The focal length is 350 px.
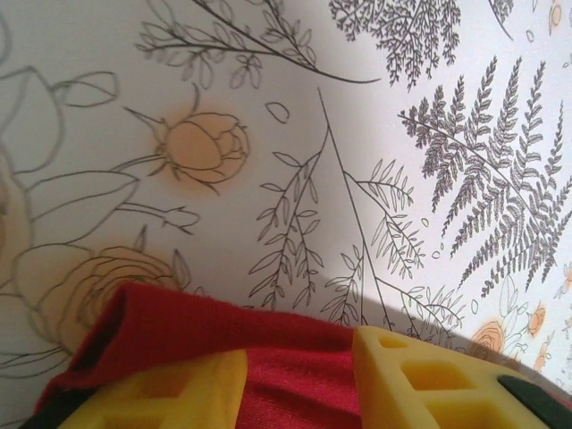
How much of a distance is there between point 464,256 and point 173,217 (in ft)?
0.398

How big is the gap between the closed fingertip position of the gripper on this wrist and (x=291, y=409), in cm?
2.6

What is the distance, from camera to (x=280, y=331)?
0.093m

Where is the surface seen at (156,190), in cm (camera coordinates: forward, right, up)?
(7.4, -2.8, 0.5)

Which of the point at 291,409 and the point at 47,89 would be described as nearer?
the point at 47,89

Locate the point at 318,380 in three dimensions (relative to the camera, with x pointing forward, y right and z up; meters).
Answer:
(0.106, 0.009, -0.051)

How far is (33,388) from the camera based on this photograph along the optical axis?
0.069m

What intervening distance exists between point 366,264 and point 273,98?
61 millimetres

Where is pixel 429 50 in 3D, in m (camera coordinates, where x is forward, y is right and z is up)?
(0.109, 0.044, 0.052)

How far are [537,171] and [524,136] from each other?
0.025 meters

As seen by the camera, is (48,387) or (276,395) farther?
(276,395)

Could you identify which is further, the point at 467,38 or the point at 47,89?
the point at 467,38

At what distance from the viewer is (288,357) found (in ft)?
0.328

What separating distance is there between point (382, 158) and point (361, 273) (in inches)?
1.47

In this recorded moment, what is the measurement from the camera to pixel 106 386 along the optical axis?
63 millimetres

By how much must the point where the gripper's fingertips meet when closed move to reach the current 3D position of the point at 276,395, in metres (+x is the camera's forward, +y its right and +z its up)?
(0.006, -0.005, -0.018)

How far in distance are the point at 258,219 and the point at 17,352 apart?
0.056 meters

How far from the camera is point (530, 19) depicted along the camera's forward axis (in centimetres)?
13.5

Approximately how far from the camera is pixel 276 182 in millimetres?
90

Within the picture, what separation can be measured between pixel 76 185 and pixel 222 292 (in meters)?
0.041

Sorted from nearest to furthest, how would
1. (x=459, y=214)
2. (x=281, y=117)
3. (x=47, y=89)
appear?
(x=47, y=89), (x=281, y=117), (x=459, y=214)

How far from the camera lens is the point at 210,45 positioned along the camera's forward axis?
0.074 m

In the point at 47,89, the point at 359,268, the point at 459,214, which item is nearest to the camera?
the point at 47,89

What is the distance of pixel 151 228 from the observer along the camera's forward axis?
7.5 cm

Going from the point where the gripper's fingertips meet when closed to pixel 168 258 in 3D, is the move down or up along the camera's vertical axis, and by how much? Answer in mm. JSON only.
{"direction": "up", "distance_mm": 24}

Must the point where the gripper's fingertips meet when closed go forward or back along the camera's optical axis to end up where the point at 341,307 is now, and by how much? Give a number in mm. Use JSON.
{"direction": "forward", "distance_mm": 18}

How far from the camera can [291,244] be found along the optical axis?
9.6 cm
